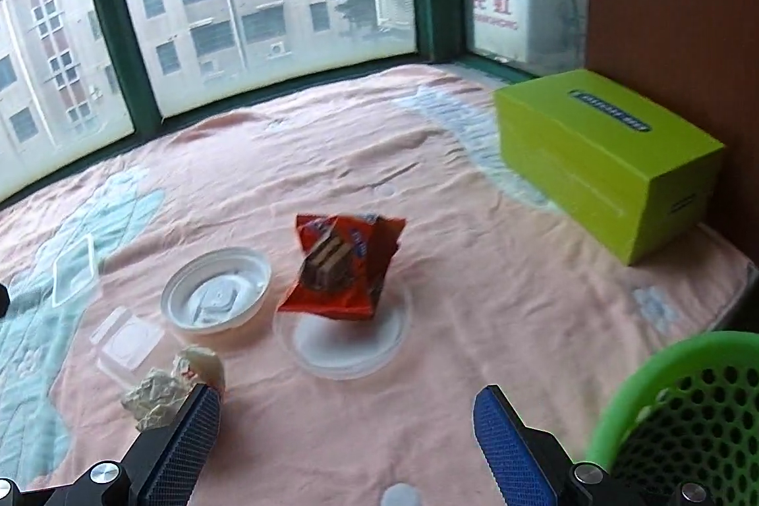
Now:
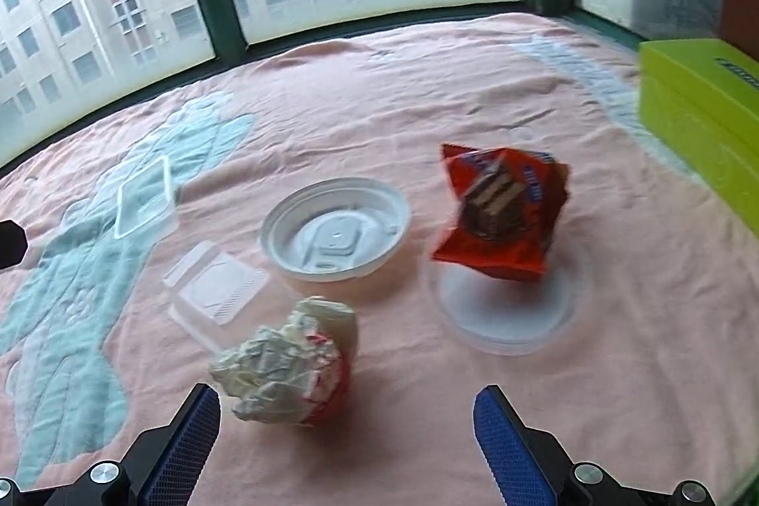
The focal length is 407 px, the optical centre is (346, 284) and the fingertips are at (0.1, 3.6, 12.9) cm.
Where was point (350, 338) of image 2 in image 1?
[217, 374]
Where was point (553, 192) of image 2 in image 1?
[380, 246]
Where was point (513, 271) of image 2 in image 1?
[345, 314]
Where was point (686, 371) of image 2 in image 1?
[510, 380]
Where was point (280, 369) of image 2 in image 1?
[164, 396]
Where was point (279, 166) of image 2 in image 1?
[180, 239]
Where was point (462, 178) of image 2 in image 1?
[308, 242]
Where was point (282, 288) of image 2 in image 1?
[176, 341]
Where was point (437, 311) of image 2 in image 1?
[287, 350]
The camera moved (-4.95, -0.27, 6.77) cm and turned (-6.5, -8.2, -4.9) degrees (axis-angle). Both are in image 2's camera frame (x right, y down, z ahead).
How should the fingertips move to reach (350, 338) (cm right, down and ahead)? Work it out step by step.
Same point in image 1: (217, 374)
Lens distortion: too large to triangulate
Depth by eye: about 18.1 cm
Right of the camera = (x - centre x) * depth / focal length = (350 - 346) * 18.1 / 407 = 0.2 cm
Down from the camera = (y - centre y) * depth / focal length = (338 - 284) * 18.1 / 407 = 2.4 cm
Offset = (right, down, depth) - fingertips = (0.2, 2.4, 18.1) - (0.1, 3.6, 12.9) = (0.1, -1.2, 5.2) cm
Would the fingertips close on that exact spot? no
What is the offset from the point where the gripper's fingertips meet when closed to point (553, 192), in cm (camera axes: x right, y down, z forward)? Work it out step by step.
Same point in image 1: (380, 246)
Lens distortion: too large to triangulate
Depth by eye: about 20.3 cm
Right of the camera: about 11.6 cm
Down from the camera: about -5.1 cm
Offset = (right, down, depth) - fingertips = (11.6, -5.1, 20.3) - (0.1, 3.6, 12.9) = (11.5, -8.7, 7.4) cm
Would the fingertips close on that exact spot? no
